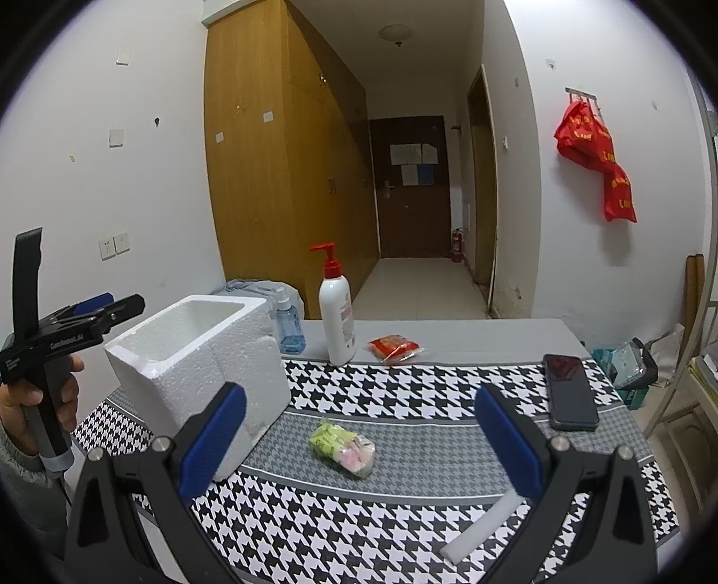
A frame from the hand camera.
- Of the red packet and the box, which one is farther from the camera?
a) the red packet
b) the box
- a) the red packet
- The pump bottle at (337, 321) is how far from the camera?
a) 429 mm
b) 830 mm
- a) 429 mm
- Do you know how wide the red packet is?
a) 148 mm
b) 74 mm
- b) 74 mm
- For the phone and the small blue spray bottle at (287, 326), which is farther from the camera?
a) the phone
b) the small blue spray bottle
- b) the small blue spray bottle
- Camera distance of the white foam strip?
a) 98 mm
b) 173 mm
- b) 173 mm
